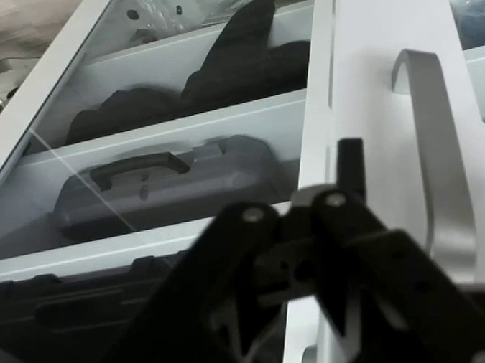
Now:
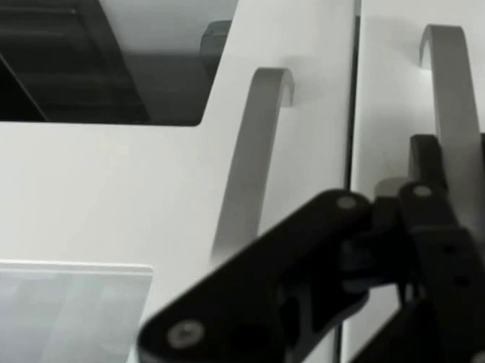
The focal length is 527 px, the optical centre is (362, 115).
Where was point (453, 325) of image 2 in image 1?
on the gripper
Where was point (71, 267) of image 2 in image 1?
out of view
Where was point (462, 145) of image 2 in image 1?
moved
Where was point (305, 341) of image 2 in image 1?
on the gripper
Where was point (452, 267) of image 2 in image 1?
on the gripper
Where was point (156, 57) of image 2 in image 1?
hidden
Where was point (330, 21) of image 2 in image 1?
hidden
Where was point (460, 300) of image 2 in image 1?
on the gripper
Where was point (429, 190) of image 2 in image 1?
on the gripper
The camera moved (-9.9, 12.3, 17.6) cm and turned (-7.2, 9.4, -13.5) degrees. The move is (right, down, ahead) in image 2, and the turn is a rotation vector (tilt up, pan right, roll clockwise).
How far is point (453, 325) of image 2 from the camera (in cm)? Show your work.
Match in image 1: it moves with the camera, so can't triangulate
Estimated depth ~ 7.6 cm
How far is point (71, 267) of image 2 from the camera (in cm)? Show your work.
Match in image 1: out of view, so can't triangulate
Estimated depth ~ 18.6 cm
